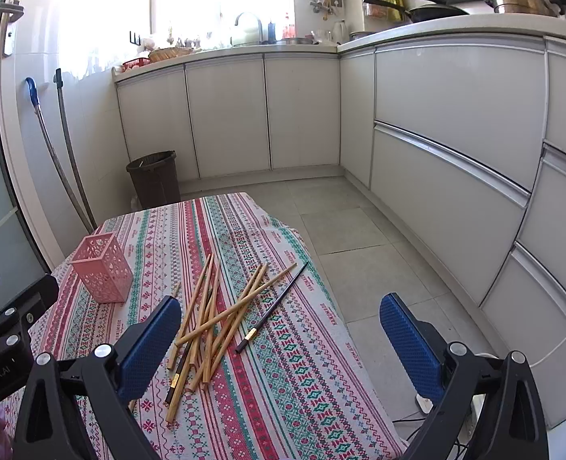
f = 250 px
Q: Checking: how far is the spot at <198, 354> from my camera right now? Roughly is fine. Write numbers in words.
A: twenty-eight centimetres
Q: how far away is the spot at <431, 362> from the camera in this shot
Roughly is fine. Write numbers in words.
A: six centimetres
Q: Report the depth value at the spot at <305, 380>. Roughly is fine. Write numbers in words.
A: twenty-five centimetres
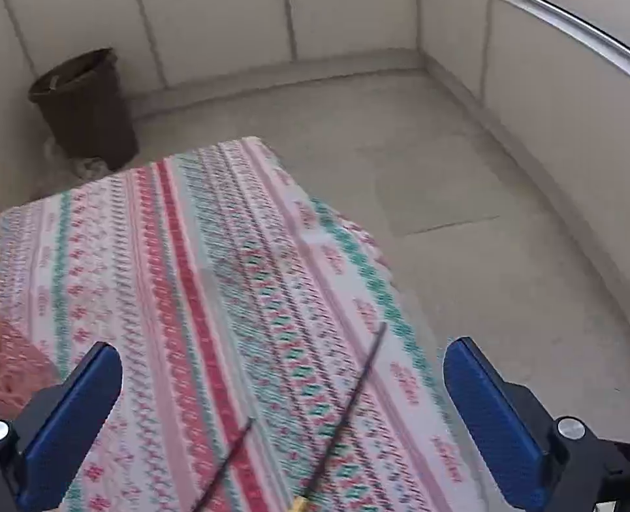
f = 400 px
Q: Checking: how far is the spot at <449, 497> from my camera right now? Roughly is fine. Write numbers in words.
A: twenty-four centimetres
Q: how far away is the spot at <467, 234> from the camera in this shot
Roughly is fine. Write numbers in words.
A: seventy-five centimetres
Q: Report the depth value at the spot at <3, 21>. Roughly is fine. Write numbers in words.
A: seventy-three centimetres
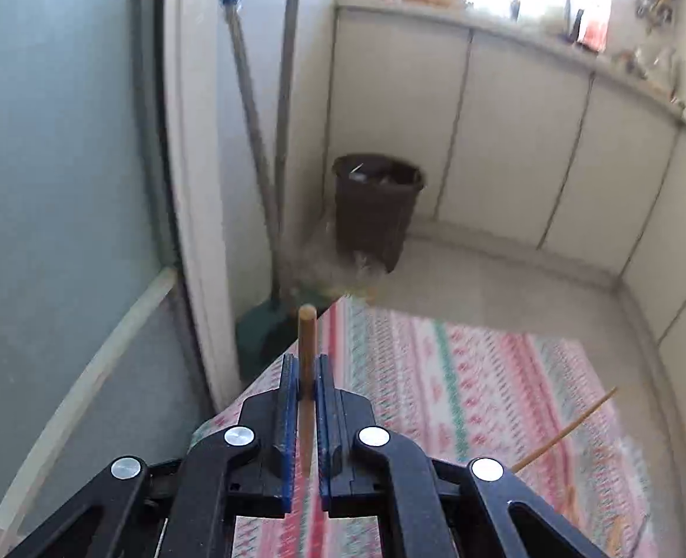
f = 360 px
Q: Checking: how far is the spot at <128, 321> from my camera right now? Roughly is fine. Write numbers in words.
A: twenty-four centimetres
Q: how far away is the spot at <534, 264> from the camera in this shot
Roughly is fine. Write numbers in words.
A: one hundred twenty-two centimetres
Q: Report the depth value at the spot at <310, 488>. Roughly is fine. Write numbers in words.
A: thirty-four centimetres
